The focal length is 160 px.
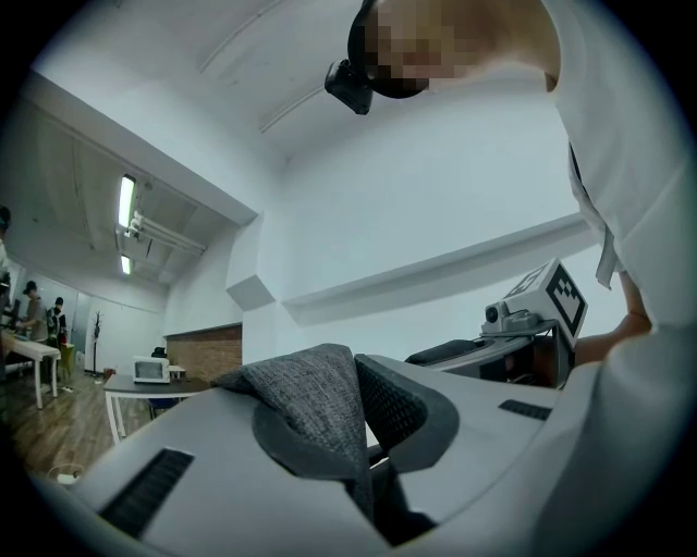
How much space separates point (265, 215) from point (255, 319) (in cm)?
74.2

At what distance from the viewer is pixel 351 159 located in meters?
1.076

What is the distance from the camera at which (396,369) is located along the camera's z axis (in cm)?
8.5

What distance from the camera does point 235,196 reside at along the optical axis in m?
0.967

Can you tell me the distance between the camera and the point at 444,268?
74.9cm

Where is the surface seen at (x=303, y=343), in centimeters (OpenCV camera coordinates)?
(-29.0, 43.8, 103.5)

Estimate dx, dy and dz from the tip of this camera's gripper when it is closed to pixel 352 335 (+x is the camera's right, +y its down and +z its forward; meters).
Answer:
(0.021, 0.273, 0.784)

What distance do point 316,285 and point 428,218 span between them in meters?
0.674

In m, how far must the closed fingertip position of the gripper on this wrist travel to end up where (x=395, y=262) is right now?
0.669

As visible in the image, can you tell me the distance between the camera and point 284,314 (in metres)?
1.007

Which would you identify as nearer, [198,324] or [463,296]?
[463,296]

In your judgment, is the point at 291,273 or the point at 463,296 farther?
the point at 291,273

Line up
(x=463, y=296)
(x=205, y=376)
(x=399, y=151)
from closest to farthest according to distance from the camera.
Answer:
(x=463, y=296), (x=399, y=151), (x=205, y=376)

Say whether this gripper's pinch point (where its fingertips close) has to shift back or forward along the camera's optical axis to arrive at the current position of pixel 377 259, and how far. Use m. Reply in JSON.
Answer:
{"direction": "forward", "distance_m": 0.667}

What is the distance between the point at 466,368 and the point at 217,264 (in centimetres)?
248.5

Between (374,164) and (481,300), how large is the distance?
1014 mm

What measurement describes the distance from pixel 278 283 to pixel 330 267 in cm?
40.1

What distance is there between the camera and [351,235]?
0.886 meters

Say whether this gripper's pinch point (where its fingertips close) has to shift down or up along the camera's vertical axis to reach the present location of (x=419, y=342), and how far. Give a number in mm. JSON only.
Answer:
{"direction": "down", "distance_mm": 257}

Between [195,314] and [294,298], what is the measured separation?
216.8 cm

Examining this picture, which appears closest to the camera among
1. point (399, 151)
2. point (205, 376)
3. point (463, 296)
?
point (463, 296)

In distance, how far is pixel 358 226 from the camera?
87.7 centimetres

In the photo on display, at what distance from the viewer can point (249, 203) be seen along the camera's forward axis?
1.069 metres

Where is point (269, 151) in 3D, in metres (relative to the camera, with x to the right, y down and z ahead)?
(-0.801, -1.305, 1.372)

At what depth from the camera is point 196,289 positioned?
2050 mm

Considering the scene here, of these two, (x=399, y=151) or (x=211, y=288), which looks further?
(x=211, y=288)

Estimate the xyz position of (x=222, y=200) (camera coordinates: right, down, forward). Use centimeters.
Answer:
(-87.8, -54.5, 94.4)
